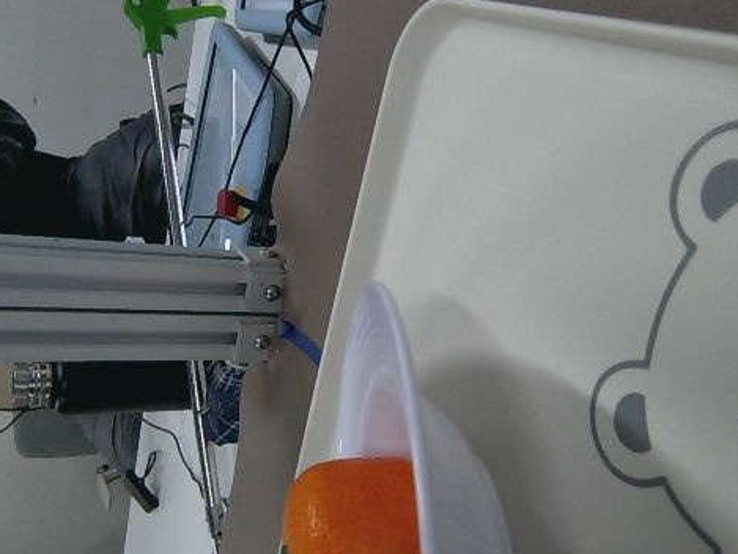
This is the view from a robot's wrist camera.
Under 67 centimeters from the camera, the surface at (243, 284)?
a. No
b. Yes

b

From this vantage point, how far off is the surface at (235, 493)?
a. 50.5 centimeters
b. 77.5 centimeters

a

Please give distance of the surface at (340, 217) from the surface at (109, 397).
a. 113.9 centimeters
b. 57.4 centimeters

b

